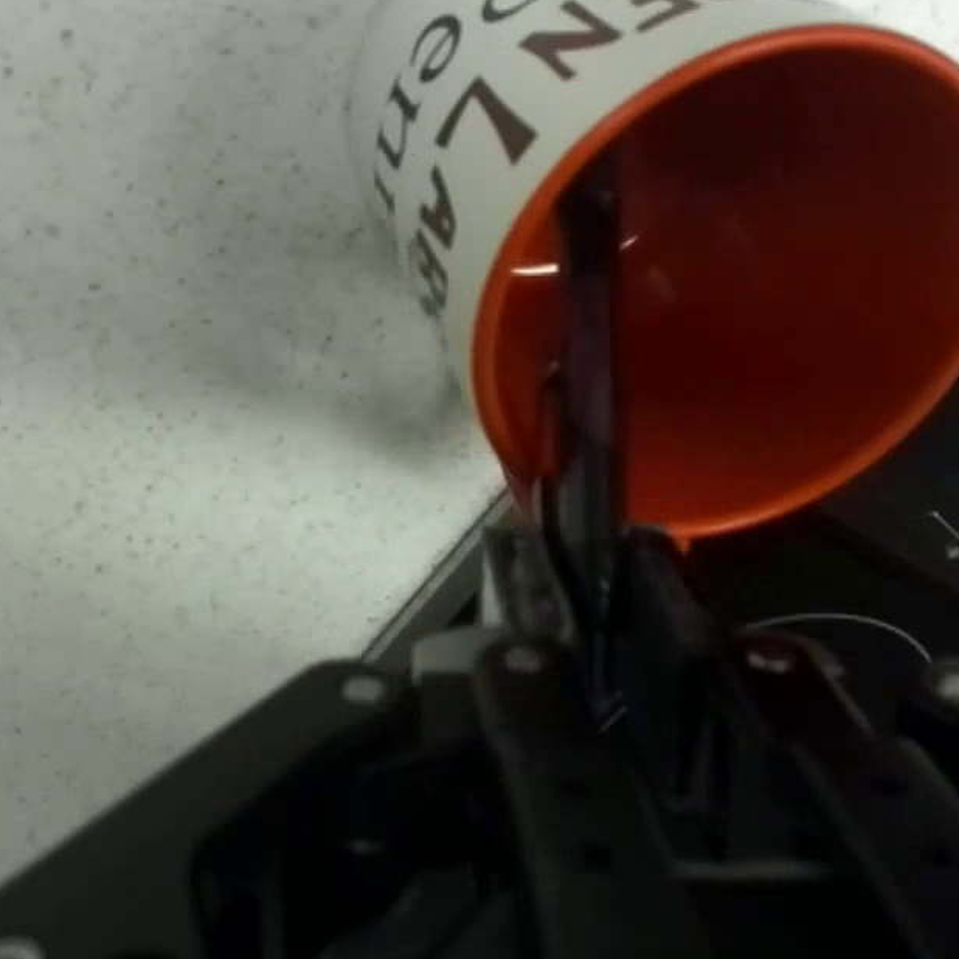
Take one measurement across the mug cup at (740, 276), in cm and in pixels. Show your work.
Actual size ≈ 12.0 cm
Opposite edges: (349, 96), (956, 376)
Size in pixels = √((956 - 349)² + (376 - 96)²) = 668 px
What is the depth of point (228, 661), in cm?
31.8
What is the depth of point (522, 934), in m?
0.087
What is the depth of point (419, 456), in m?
0.291
